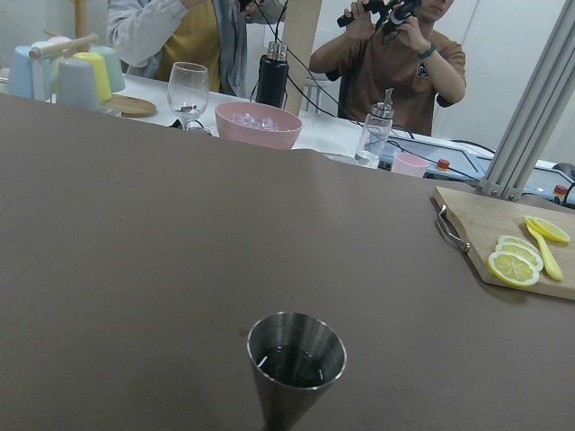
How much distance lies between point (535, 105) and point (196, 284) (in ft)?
1.977

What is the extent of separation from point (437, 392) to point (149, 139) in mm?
549

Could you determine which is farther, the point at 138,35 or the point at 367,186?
the point at 138,35

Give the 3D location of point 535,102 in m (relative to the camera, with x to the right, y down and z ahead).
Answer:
(0.393, -0.183, 0.663)

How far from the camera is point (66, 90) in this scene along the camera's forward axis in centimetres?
76.2

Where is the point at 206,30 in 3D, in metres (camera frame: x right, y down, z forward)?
(-0.282, -0.646, 1.441)

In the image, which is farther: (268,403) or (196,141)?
(196,141)

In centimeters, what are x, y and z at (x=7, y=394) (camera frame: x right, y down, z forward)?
(-18.2, 11.5, 26.9)

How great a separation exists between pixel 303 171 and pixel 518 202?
391 millimetres

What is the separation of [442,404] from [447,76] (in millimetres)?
1399

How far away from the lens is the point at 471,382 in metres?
0.358

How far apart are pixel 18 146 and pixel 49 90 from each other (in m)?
0.291

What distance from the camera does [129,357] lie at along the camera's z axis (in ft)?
1.023

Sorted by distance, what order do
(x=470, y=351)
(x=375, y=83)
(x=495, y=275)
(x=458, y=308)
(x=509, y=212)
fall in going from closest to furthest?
1. (x=470, y=351)
2. (x=458, y=308)
3. (x=495, y=275)
4. (x=509, y=212)
5. (x=375, y=83)

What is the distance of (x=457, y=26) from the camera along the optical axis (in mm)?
2400

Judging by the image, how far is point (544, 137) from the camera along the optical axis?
27.09 inches

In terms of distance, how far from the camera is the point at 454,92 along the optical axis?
151.6 centimetres

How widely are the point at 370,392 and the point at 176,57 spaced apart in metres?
1.403

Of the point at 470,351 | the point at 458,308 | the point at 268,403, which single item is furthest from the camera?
the point at 458,308

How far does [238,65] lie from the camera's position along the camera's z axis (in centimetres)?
153.9

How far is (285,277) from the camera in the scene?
43.4 cm

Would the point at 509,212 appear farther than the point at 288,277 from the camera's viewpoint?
Yes

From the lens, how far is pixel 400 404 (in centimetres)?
32.4
